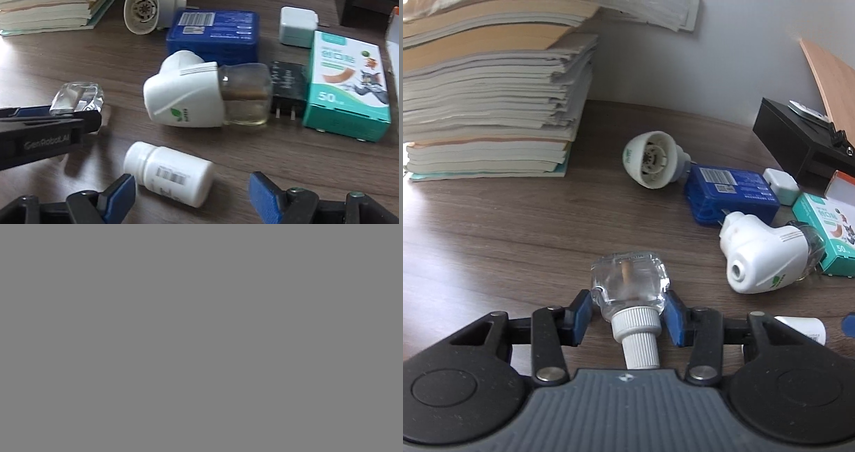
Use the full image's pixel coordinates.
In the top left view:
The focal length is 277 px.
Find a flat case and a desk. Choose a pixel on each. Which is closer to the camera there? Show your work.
Flat case: pixel (213, 34), depth ~ 25.1 cm
Desk: pixel (23, 59), depth ~ 32.9 cm
Compare the depths: 25.1 < 32.9
Closer to the camera: flat case
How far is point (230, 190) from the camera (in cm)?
19.0
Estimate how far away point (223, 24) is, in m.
0.259
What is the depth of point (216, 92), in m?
0.187
